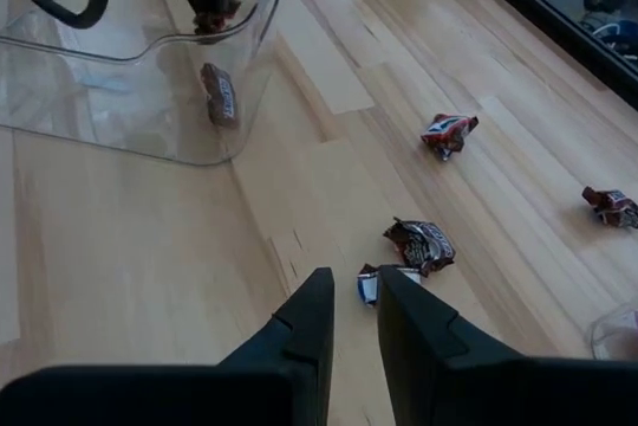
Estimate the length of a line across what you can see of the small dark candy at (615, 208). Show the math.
Real size ≈ 2.5 cm
Edges: (614, 226), (617, 191)
Apparent size = sqrt((617 - 614)^2 + (226 - 191)^2) = 35 px
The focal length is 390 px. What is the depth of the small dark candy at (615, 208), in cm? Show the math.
Distance from the camera = focal length * real size / apparent size = 390 * 2.5 / 35 = 27.9 cm
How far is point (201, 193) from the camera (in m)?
0.259
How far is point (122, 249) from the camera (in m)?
0.230
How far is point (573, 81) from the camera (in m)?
0.383
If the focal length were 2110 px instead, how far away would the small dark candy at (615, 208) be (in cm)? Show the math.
Distance from the camera = focal length * real size / apparent size = 2110 * 2.5 / 35 = 150.7 cm
